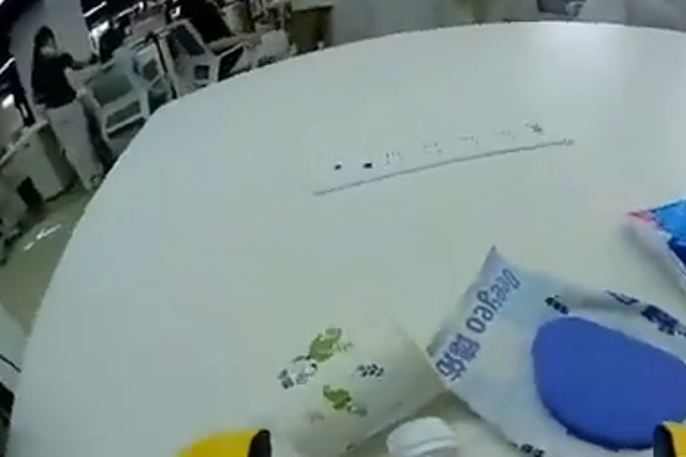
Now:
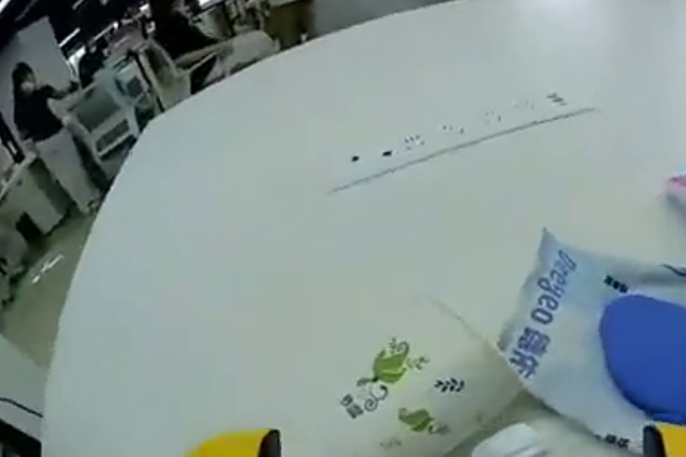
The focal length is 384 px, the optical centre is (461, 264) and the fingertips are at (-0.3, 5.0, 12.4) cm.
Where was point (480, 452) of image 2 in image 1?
[394, 437]
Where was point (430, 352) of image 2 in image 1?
[356, 339]
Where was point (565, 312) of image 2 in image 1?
[500, 325]
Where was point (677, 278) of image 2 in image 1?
[620, 305]
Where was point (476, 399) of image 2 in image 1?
[394, 388]
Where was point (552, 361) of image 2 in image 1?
[480, 368]
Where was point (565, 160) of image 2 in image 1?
[532, 187]
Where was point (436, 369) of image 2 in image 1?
[360, 354]
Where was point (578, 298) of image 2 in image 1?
[516, 314]
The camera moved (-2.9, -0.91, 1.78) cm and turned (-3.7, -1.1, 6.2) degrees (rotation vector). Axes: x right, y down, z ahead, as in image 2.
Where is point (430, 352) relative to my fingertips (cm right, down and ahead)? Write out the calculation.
In image 1: (356, 339)
Lens distortion: small
Without the rotation = (356, 339) rotated by (3.7, 1.1, -6.2) degrees = (372, 324)
Parallax in x = 372 - 430 = -58 px
Pixels from centre = 372 - 461 = -89 px
Depth = (focal length * move right - pixels from centre * move ahead) / parallax = (384 * (-2.9) - (-89) * 1.78) / (-58) = (-1113.6 - (-158.42)) / (-58) = -955.18 / (-58) = 16.5 cm
Right of the camera = (x - centre x) * depth / focal length = (430 - 461) * 16.5 / 384 = -1.3 cm
Down from the camera = (y - centre y) * depth / focal length = (352 - 264) * 16.5 / 384 = 3.8 cm
Offset = (right, down, depth) - fingertips = (-1.3, 3.8, 16.5) - (-0.3, 5.0, 12.4) = (-1.0, -1.2, 4.1) cm
Would closing now pinch that exact spot? no
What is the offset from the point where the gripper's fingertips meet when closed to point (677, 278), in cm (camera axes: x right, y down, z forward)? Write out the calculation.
In image 1: (620, 305)
Lens distortion: too large to triangulate
Depth ≈ 22.9 cm
Right of the camera ≈ 14.5 cm
Down from the camera ≈ 0.9 cm
Offset = (right, down, depth) - fingertips = (14.5, 0.9, 22.9) - (-0.3, 5.0, 12.4) = (14.8, -4.1, 10.5) cm
Would closing now pinch that exact spot? no
